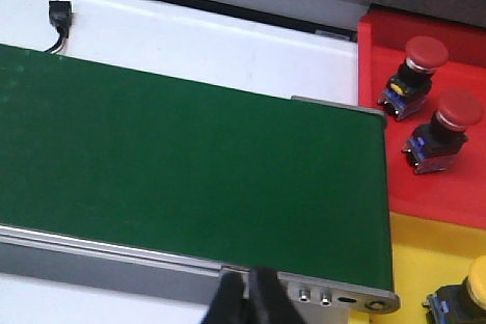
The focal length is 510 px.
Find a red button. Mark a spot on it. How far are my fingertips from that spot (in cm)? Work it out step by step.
Where the fingertips would meet: at (259, 311), depth ≈ 11.7 cm
Red button: at (426, 50), depth ≈ 44.5 cm
Forward = object depth - fingertip depth = 44.5 - 11.7 = 32.8 cm
Right of the fingertips ≈ 15.3 cm
Down from the fingertips ≈ -13.6 cm
Straight-line distance = sqrt(forward^2 + right^2 + down^2) = sqrt(32.8^2 + 15.3^2 + (-13.6)^2) = 38.7 cm
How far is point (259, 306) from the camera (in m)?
0.094
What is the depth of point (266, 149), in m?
0.371
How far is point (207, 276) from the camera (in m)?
0.323
